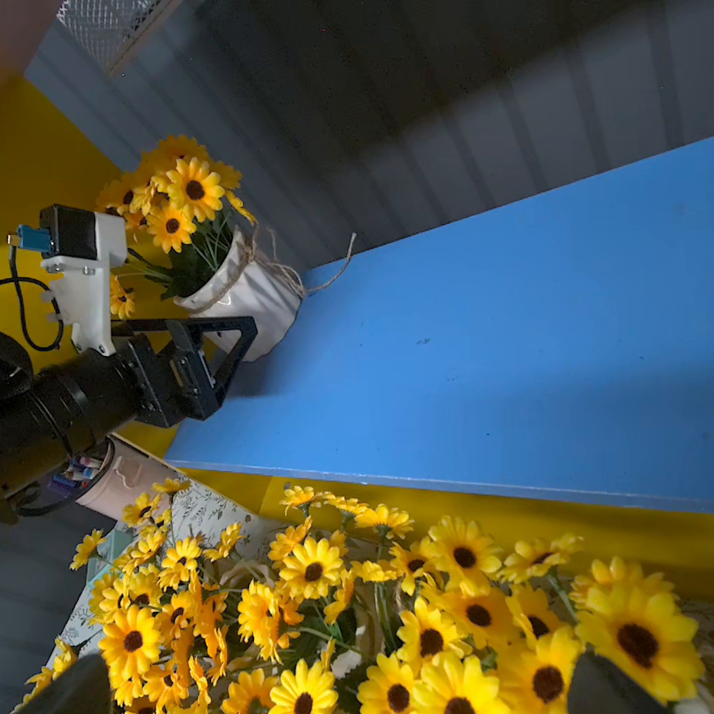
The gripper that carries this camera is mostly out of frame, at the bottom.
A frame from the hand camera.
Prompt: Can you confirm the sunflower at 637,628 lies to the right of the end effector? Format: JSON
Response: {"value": true}

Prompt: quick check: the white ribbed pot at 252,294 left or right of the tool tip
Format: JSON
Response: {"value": "left"}

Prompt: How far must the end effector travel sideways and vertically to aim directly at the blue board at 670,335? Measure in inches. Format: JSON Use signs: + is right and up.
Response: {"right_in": 5.8, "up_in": 0.8}

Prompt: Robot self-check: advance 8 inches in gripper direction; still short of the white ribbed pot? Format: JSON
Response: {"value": true}

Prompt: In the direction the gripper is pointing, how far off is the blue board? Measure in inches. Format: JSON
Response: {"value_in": 5.9}

